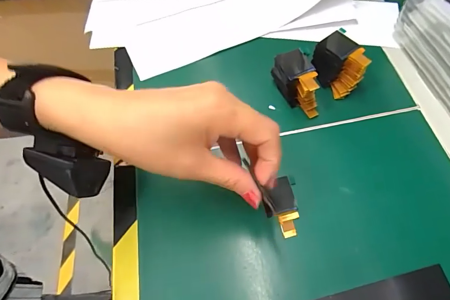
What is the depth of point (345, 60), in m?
0.303
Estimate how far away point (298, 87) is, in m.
0.294
